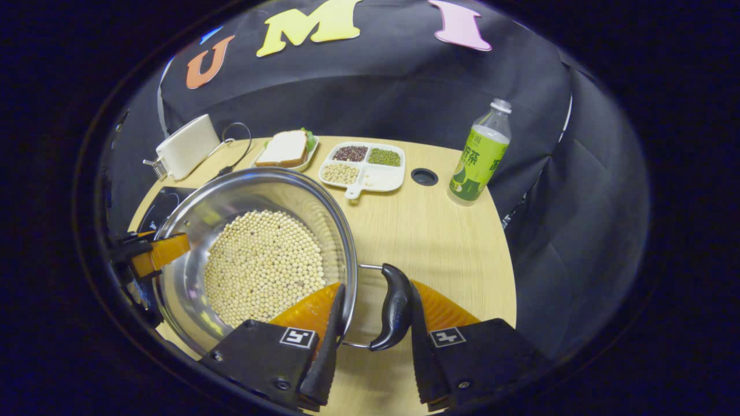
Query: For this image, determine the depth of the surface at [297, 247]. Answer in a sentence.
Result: The distance between the lens and the surface at [297, 247] is 21.5 centimeters.
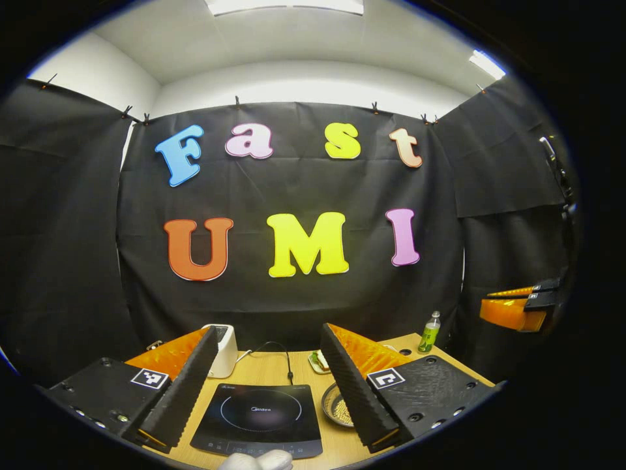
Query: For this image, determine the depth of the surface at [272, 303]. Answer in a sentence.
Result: The distance between the lens and the surface at [272, 303] is 80.6 centimeters.
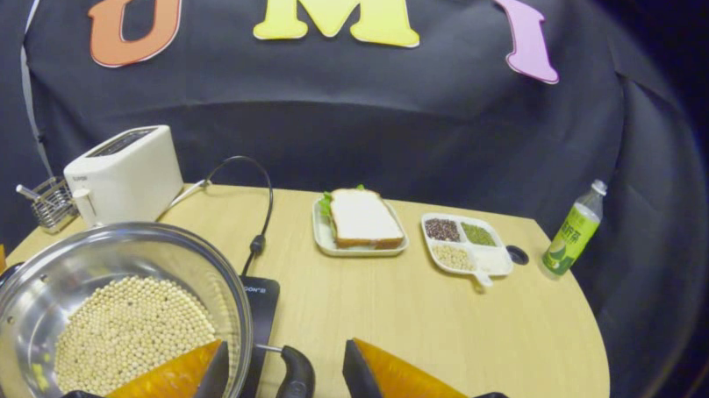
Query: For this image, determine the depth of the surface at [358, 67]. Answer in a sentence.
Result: The distance between the lens and the surface at [358, 67] is 55.2 centimeters.
